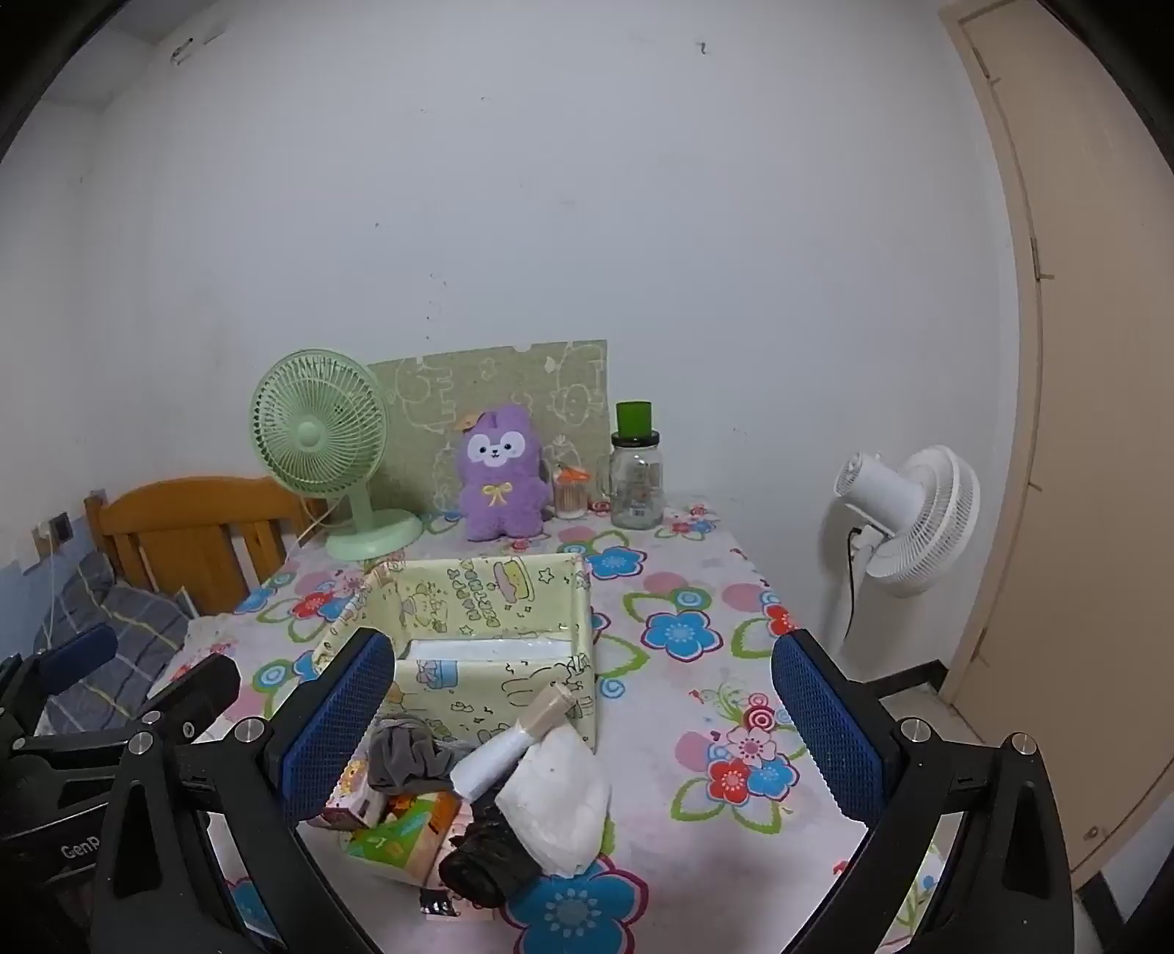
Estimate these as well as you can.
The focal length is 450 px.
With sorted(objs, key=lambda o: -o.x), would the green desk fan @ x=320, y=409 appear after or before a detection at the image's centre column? after
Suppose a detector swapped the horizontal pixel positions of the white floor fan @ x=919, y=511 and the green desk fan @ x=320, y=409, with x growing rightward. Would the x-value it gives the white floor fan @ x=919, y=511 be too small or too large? too small
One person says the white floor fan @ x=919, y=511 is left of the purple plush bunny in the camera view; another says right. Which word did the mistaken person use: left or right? left
